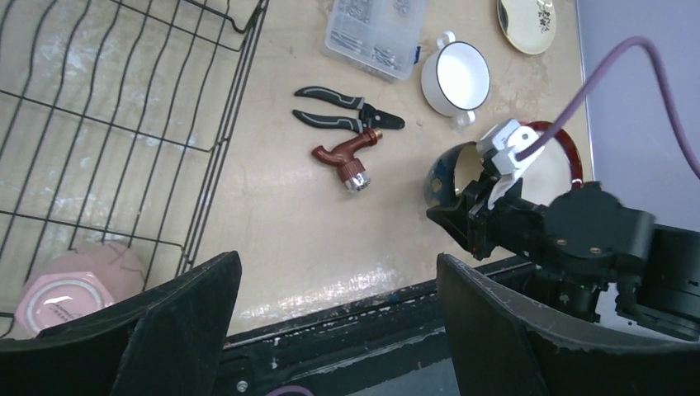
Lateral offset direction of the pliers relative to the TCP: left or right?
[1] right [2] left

1

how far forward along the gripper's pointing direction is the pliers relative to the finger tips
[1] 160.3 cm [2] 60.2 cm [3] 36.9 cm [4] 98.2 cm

3

